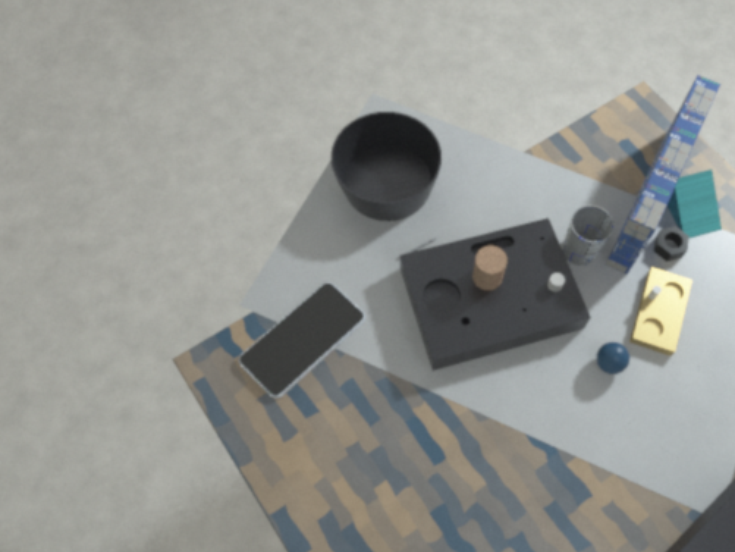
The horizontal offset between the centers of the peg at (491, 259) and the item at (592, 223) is 14.2 cm.
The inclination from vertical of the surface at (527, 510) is 90 degrees.
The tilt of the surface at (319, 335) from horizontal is 0 degrees.
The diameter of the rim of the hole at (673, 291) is 2.7 cm.
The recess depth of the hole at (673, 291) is 0.5 cm.
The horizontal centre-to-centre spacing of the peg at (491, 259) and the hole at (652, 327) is 21.5 cm.
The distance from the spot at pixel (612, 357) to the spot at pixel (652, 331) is 8.2 cm.
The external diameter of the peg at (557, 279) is 1.7 cm.
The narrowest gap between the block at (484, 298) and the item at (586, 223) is 1.1 cm.
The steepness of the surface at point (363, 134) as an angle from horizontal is 79 degrees.
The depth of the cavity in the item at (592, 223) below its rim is 6.4 cm.
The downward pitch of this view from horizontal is 63 degrees.
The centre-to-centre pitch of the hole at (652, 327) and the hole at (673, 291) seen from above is 6.0 cm.
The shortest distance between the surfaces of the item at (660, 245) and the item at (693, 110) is 1.3 cm.
